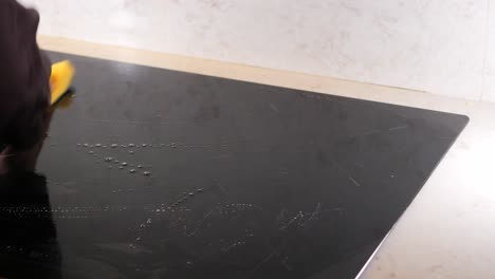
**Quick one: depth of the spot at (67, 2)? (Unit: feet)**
5.1

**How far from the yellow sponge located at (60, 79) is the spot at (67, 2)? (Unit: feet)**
1.0

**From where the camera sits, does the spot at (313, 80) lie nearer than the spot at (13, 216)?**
No.

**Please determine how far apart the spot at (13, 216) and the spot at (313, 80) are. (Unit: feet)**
1.8

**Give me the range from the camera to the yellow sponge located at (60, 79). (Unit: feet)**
4.2

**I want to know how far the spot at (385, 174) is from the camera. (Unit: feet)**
3.7

